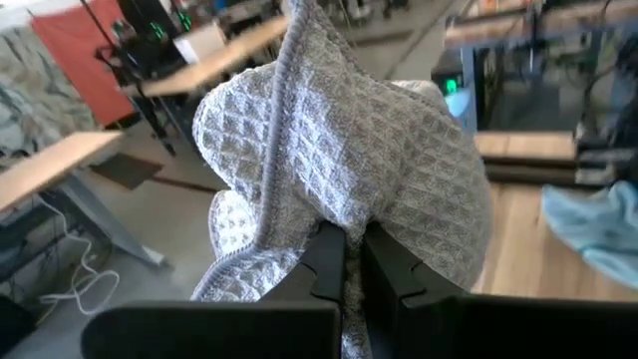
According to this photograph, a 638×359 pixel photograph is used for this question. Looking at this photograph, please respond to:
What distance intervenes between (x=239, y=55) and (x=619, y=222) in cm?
302.4

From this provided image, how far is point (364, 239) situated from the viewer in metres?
0.089

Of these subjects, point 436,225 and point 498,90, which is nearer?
point 436,225

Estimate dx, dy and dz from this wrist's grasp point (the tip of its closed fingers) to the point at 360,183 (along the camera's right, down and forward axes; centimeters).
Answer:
(0.1, -1.9, -1.5)

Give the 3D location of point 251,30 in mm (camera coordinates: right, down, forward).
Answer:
(-842, -1832, 3873)

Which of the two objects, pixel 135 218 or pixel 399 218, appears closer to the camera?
pixel 399 218

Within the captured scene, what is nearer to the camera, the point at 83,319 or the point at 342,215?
the point at 342,215

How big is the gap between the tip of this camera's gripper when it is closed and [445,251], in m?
0.033

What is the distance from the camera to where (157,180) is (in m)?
3.397

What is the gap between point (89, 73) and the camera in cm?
415.6

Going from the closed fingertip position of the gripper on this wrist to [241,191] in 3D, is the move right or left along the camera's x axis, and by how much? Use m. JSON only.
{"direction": "left", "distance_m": 0.038}

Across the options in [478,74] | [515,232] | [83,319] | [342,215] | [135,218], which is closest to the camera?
[342,215]

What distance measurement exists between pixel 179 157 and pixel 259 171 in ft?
12.911

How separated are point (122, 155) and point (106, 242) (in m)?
2.393

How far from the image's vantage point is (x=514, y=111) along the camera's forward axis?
7.516 feet

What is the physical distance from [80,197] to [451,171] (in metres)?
2.470

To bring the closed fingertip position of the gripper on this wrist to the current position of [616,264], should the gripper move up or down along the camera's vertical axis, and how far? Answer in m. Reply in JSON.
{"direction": "down", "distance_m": 0.096}

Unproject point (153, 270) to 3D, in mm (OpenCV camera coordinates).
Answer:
(-1163, 610, 2212)

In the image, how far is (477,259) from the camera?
4.67 inches

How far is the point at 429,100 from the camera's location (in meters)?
0.114

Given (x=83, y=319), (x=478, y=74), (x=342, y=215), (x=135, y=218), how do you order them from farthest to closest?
(x=135, y=218)
(x=83, y=319)
(x=478, y=74)
(x=342, y=215)

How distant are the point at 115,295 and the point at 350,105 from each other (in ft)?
8.330

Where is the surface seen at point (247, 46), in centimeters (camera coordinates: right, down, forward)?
(-72.3, -133.2, 314.9)

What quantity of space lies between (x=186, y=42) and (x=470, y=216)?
145.30 inches

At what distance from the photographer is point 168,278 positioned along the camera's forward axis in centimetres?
209.8

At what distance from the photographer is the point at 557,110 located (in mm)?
2145

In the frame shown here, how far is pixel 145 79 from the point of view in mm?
3352
